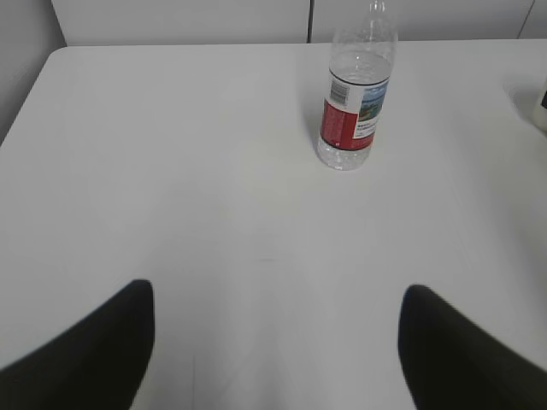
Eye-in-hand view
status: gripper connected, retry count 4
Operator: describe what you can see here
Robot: a clear plastic bottle with a red, white and blue label stands near the back of a mostly empty white surface. two dark, blurry gripper fingers poke in from the bottom corners, and part of something is cut off at the right edge.
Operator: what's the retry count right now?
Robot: 4
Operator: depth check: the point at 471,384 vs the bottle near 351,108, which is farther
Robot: The bottle near 351,108
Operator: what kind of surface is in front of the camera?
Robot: a plain white tabletop
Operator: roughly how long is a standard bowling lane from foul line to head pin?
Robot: about 18 metres (60 feet)
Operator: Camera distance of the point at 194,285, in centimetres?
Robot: 40 cm
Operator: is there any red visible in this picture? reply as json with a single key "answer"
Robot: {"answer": "yes"}
